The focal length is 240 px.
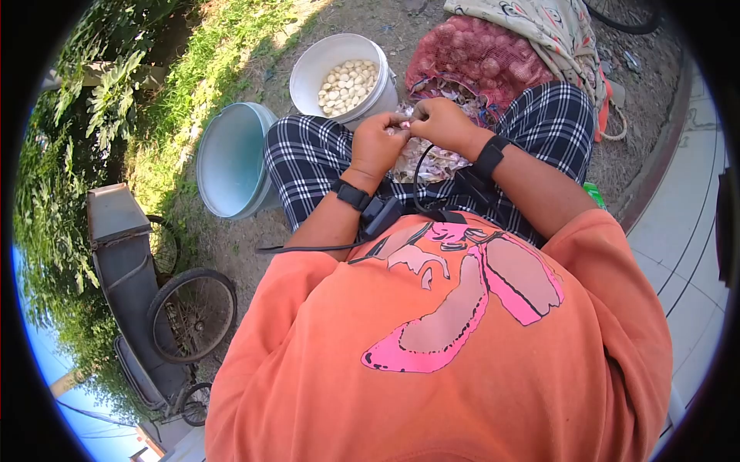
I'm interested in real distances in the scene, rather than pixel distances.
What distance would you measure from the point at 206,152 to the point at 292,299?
57.7cm

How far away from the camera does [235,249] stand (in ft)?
3.231

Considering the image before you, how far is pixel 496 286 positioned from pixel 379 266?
11.7cm

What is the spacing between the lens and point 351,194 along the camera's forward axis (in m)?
0.313

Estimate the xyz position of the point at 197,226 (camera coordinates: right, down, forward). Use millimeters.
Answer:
(-1011, -9, 1079)

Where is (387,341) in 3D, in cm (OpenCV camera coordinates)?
(0.9, 8.2, 15.9)

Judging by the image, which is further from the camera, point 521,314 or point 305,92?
point 305,92

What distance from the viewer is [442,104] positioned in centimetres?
28.6

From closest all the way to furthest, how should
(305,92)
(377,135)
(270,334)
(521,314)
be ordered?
(521,314) < (270,334) < (377,135) < (305,92)

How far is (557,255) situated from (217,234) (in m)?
1.299

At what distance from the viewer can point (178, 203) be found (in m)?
1.102

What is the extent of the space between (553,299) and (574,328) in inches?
1.17

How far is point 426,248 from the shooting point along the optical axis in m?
0.220

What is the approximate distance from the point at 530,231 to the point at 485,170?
0.356ft

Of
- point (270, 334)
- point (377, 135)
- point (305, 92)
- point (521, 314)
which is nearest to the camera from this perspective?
point (521, 314)

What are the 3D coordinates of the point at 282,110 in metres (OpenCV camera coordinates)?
(-0.369, -0.473, 0.820)

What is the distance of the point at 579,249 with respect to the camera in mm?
172

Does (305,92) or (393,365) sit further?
(305,92)

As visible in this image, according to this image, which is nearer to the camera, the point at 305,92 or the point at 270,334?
the point at 270,334

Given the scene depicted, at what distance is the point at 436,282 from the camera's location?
8.29 inches

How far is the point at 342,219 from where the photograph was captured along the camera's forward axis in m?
0.317

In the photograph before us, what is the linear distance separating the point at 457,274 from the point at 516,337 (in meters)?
0.086

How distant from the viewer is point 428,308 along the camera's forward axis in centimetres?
19.9
